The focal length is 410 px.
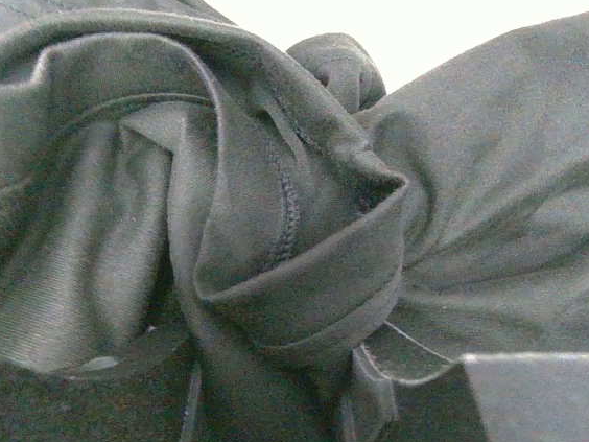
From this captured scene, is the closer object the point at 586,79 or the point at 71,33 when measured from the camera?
the point at 71,33

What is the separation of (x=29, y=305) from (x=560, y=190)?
16.3cm

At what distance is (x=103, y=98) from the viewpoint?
0.115 meters

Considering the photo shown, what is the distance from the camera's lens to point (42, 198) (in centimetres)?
11.5

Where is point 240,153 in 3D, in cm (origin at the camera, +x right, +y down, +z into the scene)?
(-1.3, -1.6, 10.1)

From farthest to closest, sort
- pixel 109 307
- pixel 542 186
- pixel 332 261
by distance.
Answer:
pixel 542 186, pixel 109 307, pixel 332 261

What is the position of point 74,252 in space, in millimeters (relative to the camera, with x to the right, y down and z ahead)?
(-59, 8, 110)

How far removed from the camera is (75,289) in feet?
0.346

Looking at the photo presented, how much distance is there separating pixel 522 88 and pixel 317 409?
0.115 metres

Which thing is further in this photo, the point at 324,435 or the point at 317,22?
the point at 317,22

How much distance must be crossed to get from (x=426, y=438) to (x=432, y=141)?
10.3 cm

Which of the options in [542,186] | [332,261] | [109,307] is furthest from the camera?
[542,186]

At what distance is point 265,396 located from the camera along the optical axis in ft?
0.302

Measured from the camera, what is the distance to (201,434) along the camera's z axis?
0.079 metres

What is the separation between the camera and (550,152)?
0.437 ft

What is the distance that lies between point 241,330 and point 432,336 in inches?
2.72

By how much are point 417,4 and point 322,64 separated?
1.78 inches

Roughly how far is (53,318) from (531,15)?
0.587ft

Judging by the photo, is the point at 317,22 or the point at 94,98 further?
the point at 317,22

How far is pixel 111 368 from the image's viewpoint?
69 mm

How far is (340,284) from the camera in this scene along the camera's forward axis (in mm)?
88

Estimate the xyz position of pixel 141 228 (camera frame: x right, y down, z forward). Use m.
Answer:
(-0.042, 0.002, 0.113)

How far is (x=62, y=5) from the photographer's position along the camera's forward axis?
14.2 centimetres
